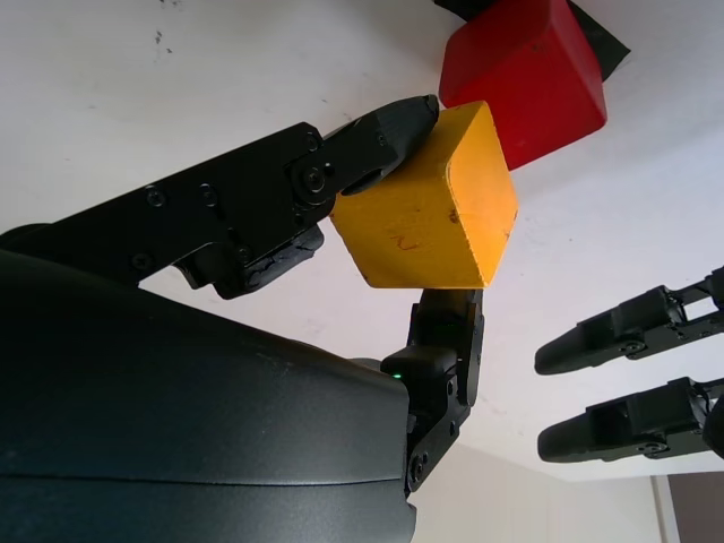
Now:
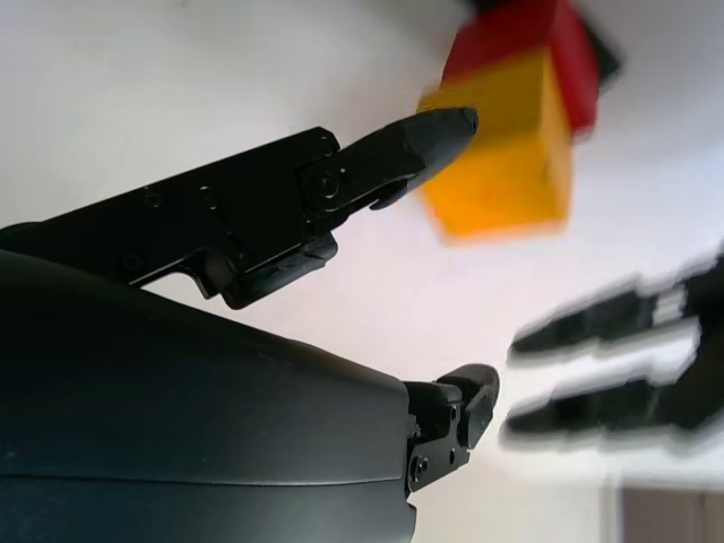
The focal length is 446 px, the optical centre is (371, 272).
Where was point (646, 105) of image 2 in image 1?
[654, 95]
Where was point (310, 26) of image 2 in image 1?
[300, 53]
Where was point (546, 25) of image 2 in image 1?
[544, 27]
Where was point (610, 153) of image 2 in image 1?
[620, 146]
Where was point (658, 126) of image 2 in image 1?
[669, 114]
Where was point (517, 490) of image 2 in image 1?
[556, 491]
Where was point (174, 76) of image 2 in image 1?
[170, 116]
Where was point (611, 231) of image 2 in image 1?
[629, 224]
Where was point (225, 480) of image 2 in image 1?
on the gripper
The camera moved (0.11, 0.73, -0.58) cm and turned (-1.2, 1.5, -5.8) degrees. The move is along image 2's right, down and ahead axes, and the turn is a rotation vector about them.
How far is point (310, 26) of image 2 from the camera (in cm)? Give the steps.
Match in image 1: (300, 53)
Lens distortion: small
With the camera's turn undone = (300, 53) rotated by (1.2, -1.5, 5.8) degrees = (311, 34)
Shift in y = 34 - 26 = 8 px, too small to triangulate
Depth by eye ~ 22.7 cm
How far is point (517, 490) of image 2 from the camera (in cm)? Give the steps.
Match in image 1: (556, 491)
Lens distortion: small
With the camera's turn undone = (556, 491) rotated by (1.2, -1.5, 5.8) degrees = (519, 494)
Shift in y = 494 - 490 = 4 px, too small to triangulate
Depth by eye ~ 94.5 cm
